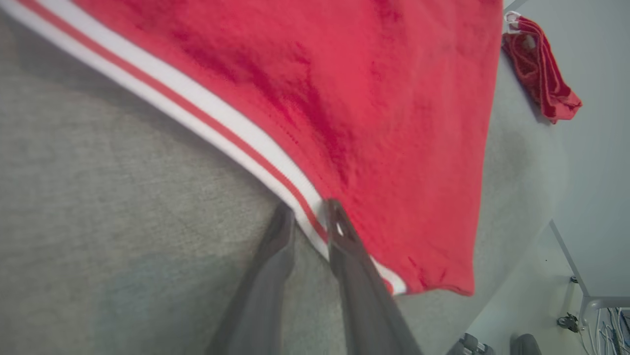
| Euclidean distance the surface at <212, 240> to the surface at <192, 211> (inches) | 0.5 |
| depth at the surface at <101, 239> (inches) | 3.0 |
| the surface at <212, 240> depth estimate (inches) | 3.6 |
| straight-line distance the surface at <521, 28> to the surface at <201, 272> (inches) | 15.9 |
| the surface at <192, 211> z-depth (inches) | 3.5 |
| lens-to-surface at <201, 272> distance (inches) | 3.5 |
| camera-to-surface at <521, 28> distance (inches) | 10.6 |
